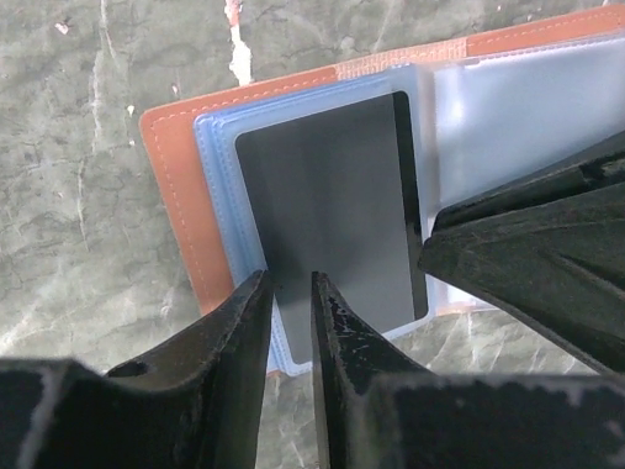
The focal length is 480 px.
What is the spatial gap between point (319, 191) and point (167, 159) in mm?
46

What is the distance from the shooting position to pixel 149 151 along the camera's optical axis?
0.455ft

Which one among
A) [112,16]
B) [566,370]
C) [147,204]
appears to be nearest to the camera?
[112,16]

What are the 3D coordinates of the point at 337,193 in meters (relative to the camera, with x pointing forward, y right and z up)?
(0.150, 0.008, 0.013)

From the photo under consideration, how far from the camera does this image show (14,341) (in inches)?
5.89

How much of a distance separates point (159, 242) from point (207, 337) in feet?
0.216

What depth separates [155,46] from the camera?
128 millimetres

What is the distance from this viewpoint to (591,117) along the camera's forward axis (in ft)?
0.484

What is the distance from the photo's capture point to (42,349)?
154 mm

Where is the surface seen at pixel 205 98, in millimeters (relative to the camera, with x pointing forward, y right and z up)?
(137, -31, 39)

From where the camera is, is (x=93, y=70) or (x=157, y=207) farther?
(x=157, y=207)

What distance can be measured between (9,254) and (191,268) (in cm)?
5.3

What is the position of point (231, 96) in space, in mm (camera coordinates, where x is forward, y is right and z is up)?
(138, -23, 40)

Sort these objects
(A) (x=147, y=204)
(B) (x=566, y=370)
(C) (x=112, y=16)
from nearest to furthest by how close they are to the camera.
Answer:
(C) (x=112, y=16) → (A) (x=147, y=204) → (B) (x=566, y=370)

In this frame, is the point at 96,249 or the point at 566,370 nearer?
the point at 96,249

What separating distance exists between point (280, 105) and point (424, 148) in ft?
0.162

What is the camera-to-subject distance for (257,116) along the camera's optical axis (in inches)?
5.31

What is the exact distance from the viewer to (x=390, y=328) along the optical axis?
182 mm

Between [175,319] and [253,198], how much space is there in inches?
2.08

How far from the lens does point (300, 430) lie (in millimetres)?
203

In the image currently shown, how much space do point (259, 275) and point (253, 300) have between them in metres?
0.021

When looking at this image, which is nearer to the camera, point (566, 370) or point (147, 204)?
point (147, 204)

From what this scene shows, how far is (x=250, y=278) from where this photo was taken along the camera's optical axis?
0.138m
